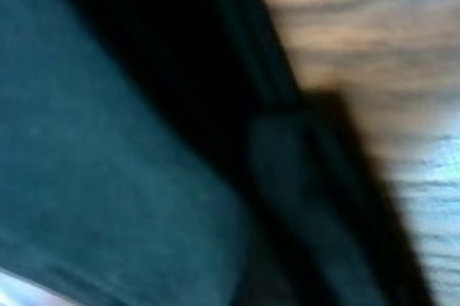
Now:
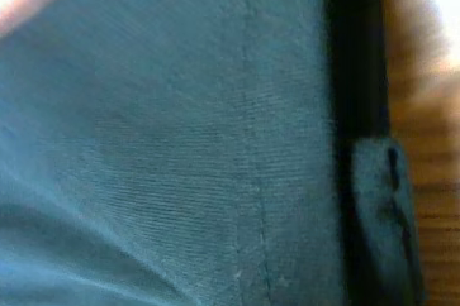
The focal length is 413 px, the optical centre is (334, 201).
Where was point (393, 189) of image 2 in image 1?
moved
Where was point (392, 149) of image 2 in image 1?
moved
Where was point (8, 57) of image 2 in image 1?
out of view
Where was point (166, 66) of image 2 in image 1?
out of view
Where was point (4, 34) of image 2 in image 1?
out of view
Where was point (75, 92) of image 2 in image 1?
out of view
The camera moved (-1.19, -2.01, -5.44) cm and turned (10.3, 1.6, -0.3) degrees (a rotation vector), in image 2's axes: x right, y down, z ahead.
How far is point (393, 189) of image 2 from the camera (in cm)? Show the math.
Same point in image 1: it moved, so can't triangulate
Estimated depth ≈ 9.7 cm
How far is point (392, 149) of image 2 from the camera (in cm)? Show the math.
Same point in image 1: it moved, so can't triangulate
Estimated depth ≈ 9.4 cm
